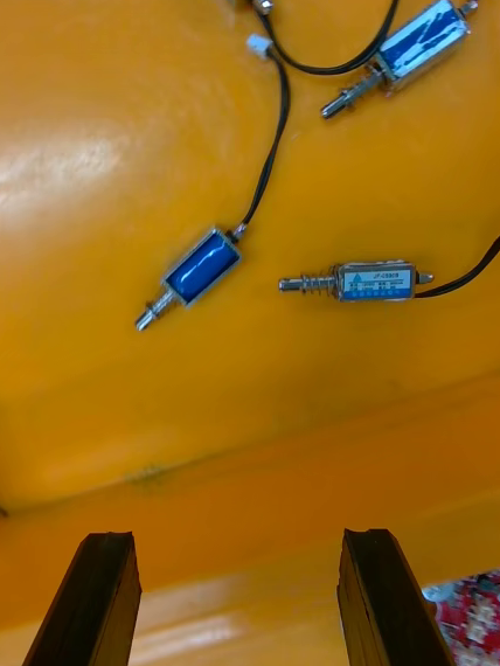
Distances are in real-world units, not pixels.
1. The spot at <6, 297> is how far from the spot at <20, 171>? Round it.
Roughly 5 centimetres.
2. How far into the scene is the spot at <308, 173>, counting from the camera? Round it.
Roughly 18 centimetres.
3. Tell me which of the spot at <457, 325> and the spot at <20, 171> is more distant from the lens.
The spot at <457, 325>.
